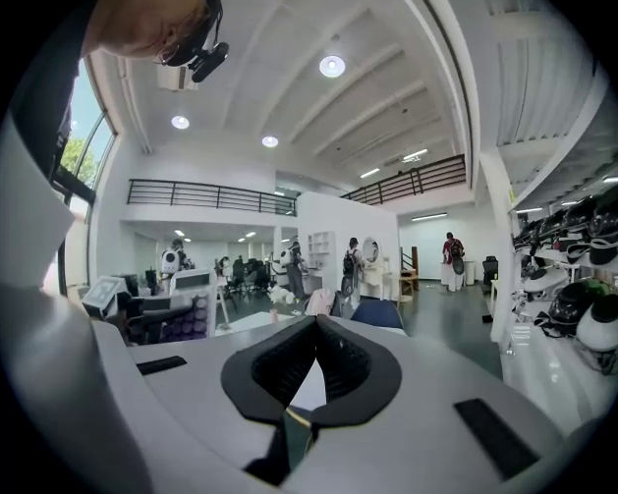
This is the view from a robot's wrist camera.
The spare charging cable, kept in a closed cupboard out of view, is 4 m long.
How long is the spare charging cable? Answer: 4 m
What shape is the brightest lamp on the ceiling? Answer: The brightest ceiling lamp is round.
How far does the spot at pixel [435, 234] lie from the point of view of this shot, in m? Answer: 3.90
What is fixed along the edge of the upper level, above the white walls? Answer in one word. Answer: Railing
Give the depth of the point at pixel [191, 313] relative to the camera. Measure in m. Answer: 0.19
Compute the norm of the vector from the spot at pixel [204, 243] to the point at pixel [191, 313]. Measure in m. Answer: 6.57
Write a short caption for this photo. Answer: Fisheye view of a busy white workshop
